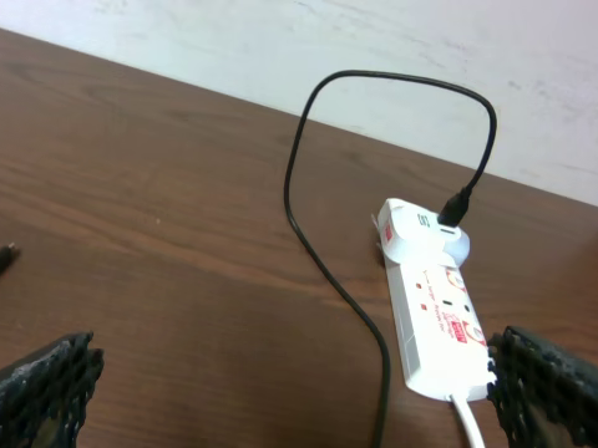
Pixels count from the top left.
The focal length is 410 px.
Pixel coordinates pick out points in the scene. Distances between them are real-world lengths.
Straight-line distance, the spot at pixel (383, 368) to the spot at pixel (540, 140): 0.490 m.
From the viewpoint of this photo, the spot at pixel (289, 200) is 0.407 m away.
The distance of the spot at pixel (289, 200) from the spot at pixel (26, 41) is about 0.451 m.
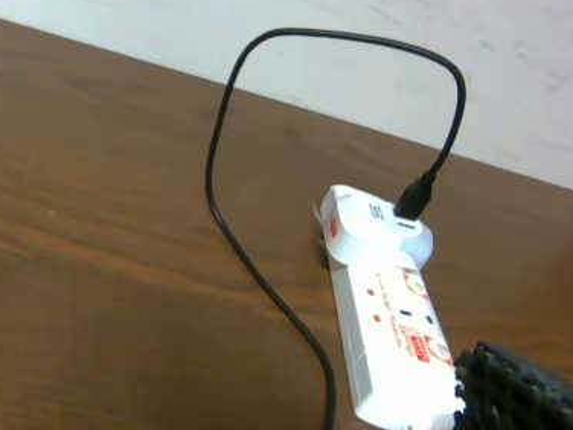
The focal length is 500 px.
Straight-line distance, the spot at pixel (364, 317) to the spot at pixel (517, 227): 0.295 m.
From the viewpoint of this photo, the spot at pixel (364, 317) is 0.310 m away.
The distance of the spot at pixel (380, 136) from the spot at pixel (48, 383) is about 0.480 m.
